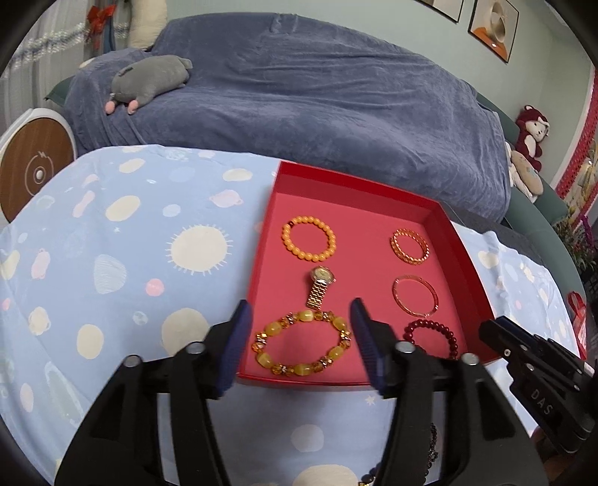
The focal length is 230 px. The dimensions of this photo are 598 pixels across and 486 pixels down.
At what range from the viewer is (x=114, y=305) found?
0.15m

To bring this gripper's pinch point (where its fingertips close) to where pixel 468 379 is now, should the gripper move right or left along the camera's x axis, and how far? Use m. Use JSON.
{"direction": "right", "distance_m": 0.058}

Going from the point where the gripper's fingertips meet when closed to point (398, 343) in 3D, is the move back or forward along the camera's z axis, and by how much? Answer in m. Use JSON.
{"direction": "back", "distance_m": 0.053}

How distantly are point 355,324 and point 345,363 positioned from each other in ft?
0.28

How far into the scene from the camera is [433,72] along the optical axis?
3.167ft

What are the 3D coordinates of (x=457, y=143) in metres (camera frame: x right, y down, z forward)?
(0.855, -0.538, 0.940)

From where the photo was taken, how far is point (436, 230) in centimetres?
29.3

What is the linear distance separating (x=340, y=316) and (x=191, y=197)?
228 mm

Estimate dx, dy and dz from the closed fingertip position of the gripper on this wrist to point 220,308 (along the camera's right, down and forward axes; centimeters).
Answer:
(-6.6, 2.1, 5.0)

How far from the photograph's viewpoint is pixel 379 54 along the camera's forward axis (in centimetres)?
90.3

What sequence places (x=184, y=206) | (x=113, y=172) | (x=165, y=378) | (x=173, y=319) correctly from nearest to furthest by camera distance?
(x=165, y=378) < (x=173, y=319) < (x=184, y=206) < (x=113, y=172)

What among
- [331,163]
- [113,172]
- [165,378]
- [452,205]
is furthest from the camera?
[331,163]

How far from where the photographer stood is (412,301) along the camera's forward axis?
22.5 centimetres

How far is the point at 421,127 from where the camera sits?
0.95 meters

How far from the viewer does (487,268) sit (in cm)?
29.8

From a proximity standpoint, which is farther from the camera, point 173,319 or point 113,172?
point 113,172

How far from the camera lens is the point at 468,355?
0.06 metres

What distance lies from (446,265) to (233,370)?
0.29 meters

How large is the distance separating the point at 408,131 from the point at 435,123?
23.1 cm

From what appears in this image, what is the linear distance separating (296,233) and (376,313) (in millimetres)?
123

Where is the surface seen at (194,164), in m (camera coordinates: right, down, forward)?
(-0.166, -0.125, 0.323)

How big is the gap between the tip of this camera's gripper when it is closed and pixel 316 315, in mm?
68

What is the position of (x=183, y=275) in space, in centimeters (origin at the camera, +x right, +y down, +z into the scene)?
(-10.8, 3.0, 19.4)

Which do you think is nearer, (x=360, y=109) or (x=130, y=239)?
(x=130, y=239)

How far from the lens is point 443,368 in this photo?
0.07 meters

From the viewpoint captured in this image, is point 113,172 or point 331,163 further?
point 331,163

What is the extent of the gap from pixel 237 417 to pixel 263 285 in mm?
118
